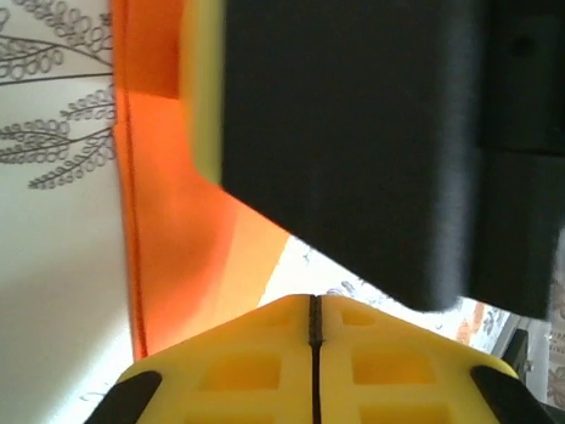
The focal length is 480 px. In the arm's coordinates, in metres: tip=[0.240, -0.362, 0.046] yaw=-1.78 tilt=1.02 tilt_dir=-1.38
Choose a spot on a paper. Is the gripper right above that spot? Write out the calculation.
Paper: pixel (23, 327)
Spot straight below the gripper: (207, 283)
Offset right in the picture: about -0.040 m
Offset up in the picture: about 0.006 m (as if seen from straight overhead; perspective puts the point's pixel below the landing spot)
Picture right, in the arm's axes = (cos(yaw), sin(yaw)) = (cos(-1.78), sin(-1.78)) = (-0.208, -0.978)
Picture up, in the arm's axes = (-sin(yaw), cos(yaw)) = (0.978, -0.208)
Move = offset right * picture right + offset up * picture up = -0.040 * (-0.208, -0.978) + 0.006 * (0.978, -0.208) = (0.014, 0.038) m
Goal = tip + move = (0.240, -0.362) + (0.014, 0.038) = (0.254, -0.324) m
Length of the move = sqrt(0.014^2 + 0.038^2) = 0.040 m
Lined up (within 0.02 m)? 0.040 >= 0.02, so no
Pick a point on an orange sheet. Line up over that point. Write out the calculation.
Orange sheet: pixel (203, 254)
Spot straight below the gripper: (207, 283)
Offset right in the picture: about 0.000 m
Offset up in the picture: about 0.007 m
Picture right, in the arm's axes = (cos(yaw), sin(yaw)) = (cos(-1.78), sin(-1.78)) = (-0.208, -0.978)
Picture up, in the arm's axes = (-sin(yaw), cos(yaw)) = (0.978, -0.208)
Move = offset right * picture right + offset up * picture up = 0.000 * (-0.208, -0.978) + 0.007 * (0.978, -0.208) = (0.007, -0.001) m
Goal = tip + move = (0.240, -0.362) + (0.007, -0.001) = (0.247, -0.363) m
Length of the move = sqrt(0.007^2 + (-0.001)^2) = 0.007 m
Lined up before the move (within 0.02 m)? 0.007 < 0.02, so yes
